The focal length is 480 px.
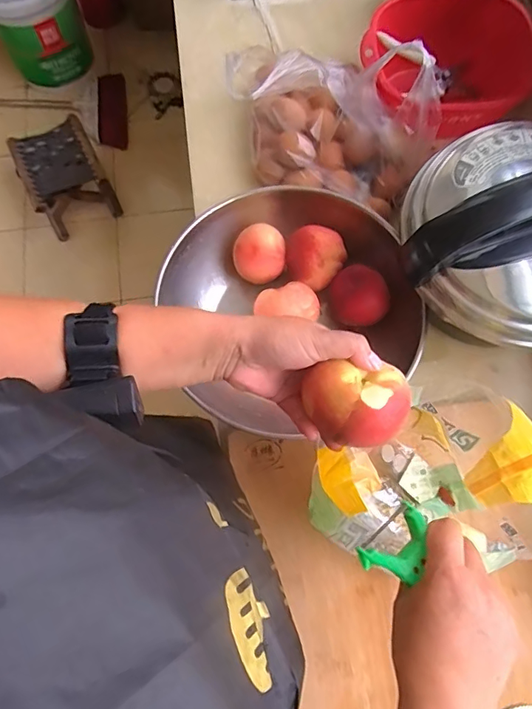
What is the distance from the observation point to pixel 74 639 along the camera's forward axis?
0.516 feet

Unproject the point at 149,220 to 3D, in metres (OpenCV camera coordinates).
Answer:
(-0.388, -0.447, 1.594)

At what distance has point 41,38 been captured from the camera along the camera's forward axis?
4.757 feet

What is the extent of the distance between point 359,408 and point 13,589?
0.803 ft

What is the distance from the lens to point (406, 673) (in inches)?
11.74

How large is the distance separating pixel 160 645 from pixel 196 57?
0.817 meters

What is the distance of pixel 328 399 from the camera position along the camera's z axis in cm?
35.3

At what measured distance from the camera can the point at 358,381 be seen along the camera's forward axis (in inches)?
13.79

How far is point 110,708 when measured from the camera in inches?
5.97

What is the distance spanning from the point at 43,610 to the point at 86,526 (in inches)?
1.15

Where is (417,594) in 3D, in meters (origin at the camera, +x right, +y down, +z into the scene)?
(0.101, 0.160, 0.319)

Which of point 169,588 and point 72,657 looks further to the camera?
point 169,588

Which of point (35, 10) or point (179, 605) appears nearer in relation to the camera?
point (179, 605)

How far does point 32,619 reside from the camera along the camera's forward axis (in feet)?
0.500

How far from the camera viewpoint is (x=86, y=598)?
0.166 m

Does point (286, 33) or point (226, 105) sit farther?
point (286, 33)

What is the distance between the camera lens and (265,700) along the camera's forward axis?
20.9 centimetres

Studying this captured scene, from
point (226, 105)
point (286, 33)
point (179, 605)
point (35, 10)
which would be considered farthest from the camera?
point (35, 10)

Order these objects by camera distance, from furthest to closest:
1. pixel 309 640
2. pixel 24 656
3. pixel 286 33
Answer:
pixel 286 33 > pixel 309 640 > pixel 24 656

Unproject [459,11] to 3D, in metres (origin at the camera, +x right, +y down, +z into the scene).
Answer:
(0.265, -0.470, 0.655)

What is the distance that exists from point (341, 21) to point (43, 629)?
948mm

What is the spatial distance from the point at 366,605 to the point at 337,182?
0.517 m

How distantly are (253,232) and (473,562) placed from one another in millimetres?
423
